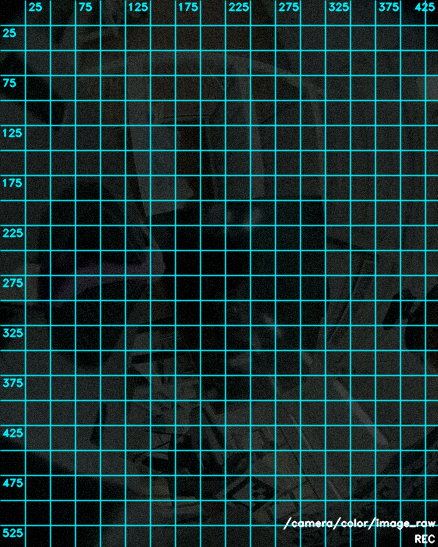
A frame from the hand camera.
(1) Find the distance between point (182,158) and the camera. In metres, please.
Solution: 0.892
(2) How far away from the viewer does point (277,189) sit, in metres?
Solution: 0.952
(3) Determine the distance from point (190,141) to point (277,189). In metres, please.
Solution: 0.777
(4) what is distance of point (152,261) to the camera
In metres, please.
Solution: 0.106
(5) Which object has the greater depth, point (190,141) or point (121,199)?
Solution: point (190,141)
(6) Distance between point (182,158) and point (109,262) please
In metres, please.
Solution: 1.211
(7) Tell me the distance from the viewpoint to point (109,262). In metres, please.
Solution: 0.092
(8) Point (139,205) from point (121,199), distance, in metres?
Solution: 1.151
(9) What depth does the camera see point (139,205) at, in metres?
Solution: 0.938
